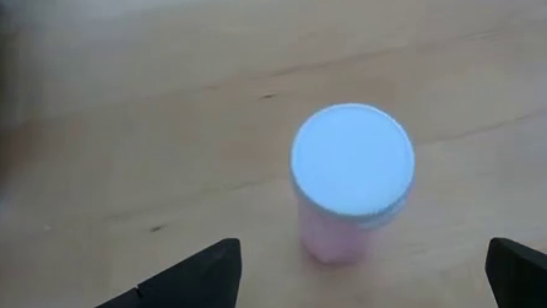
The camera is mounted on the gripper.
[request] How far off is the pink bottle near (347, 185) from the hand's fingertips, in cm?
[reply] 3.3 cm
